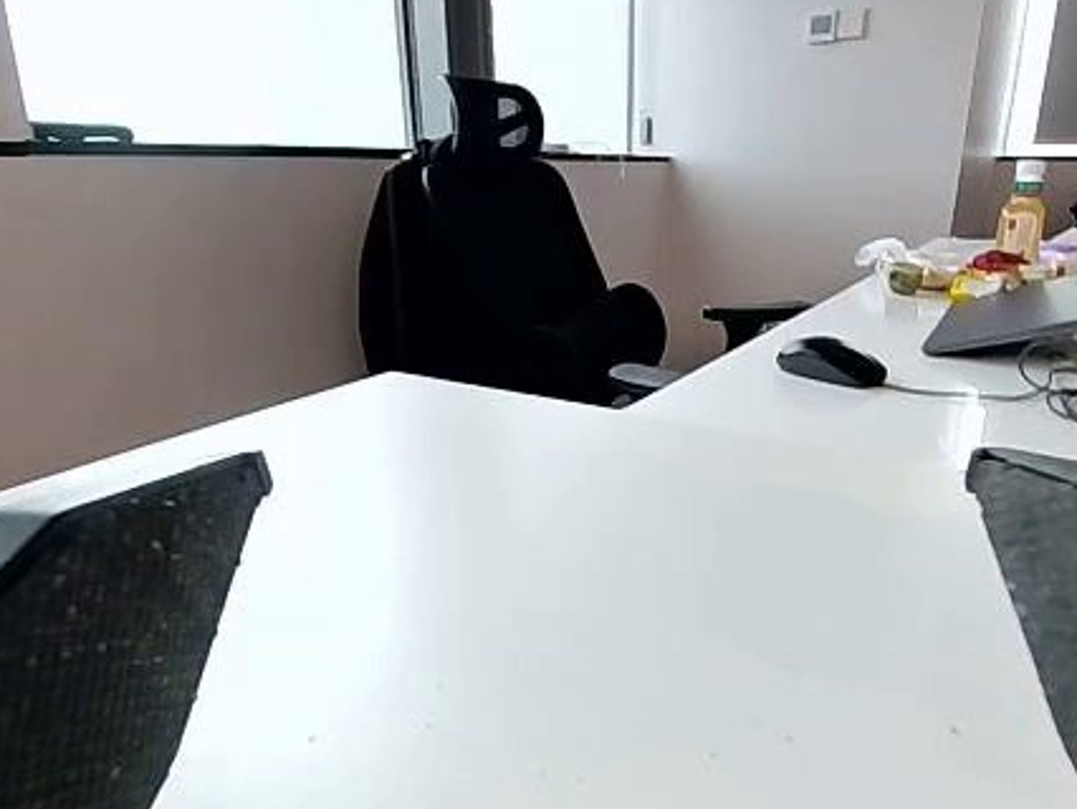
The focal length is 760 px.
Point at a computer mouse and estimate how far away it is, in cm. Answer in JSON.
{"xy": [820, 357], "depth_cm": 71.0}
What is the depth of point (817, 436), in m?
0.568
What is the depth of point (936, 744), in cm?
26.8
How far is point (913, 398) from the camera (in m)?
0.655
